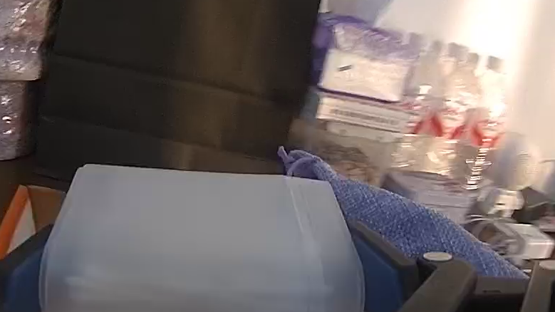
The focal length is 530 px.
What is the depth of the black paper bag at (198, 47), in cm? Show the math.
Actual size ≈ 26.3 cm
Opposite edges: (55, 19), (313, 70)
Apparent size = √((313 − 55)² + (70 − 19)²) = 263 px
Distance from the camera = focal length × actual size ÷ apparent size = 530 × 26.3 ÷ 263 = 53.0 cm
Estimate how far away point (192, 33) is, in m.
0.525
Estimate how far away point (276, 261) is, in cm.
12.2
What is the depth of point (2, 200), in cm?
46.5
